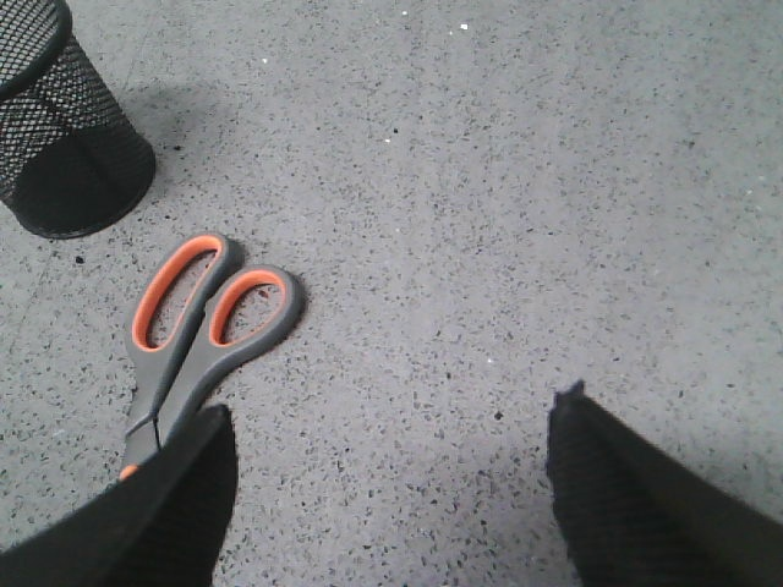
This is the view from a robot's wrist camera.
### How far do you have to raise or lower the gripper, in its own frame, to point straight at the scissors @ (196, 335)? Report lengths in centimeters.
down: 5.0

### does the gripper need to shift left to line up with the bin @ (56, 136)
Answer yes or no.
Yes.

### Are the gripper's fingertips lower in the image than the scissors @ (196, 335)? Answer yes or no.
Yes.

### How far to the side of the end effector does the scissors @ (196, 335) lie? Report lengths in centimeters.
left: 9.1

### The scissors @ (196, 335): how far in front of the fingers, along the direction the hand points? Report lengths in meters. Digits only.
0.154

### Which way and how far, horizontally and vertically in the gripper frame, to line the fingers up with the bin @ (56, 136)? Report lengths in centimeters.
left: 15.6; up: 3.5

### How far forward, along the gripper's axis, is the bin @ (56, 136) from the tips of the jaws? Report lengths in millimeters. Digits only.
191

